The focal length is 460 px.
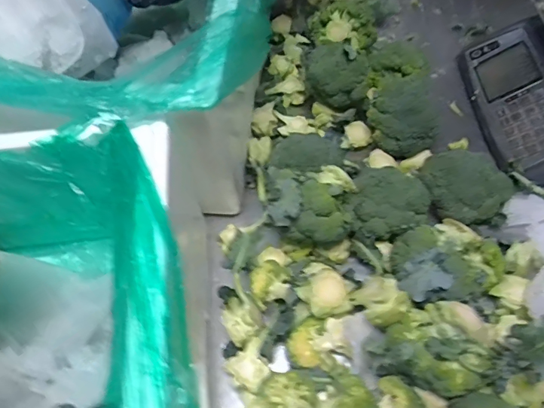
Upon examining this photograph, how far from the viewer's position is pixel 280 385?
0.53m

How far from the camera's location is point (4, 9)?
582 mm

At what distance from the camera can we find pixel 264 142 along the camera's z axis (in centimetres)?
73.4

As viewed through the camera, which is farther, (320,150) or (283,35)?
(283,35)

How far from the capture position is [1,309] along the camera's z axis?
1.735 ft

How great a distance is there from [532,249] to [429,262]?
186 mm

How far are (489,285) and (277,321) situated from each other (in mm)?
279

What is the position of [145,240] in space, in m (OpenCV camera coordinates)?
(-0.117, 0.034, 0.419)

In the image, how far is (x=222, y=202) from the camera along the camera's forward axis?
0.68 metres

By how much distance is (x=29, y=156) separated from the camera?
49.9 centimetres

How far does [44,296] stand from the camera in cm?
58.4

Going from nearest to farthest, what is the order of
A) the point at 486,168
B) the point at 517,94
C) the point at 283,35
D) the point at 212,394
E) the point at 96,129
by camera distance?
the point at 96,129
the point at 212,394
the point at 486,168
the point at 517,94
the point at 283,35

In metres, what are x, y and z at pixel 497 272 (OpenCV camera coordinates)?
(0.304, 0.092, 0.614)

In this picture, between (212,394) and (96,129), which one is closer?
(96,129)

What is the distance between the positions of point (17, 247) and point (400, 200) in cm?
54.4

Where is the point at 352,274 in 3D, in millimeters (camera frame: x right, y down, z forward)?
(113, 99, 642)

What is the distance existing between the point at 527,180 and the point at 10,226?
74.1 centimetres

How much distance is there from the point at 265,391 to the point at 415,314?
20.6 cm

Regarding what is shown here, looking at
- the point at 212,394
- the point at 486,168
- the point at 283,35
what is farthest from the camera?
the point at 283,35

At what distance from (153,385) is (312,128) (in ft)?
1.73

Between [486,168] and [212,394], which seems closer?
[212,394]

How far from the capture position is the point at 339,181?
647 millimetres

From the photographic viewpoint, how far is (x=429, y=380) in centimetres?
51.8
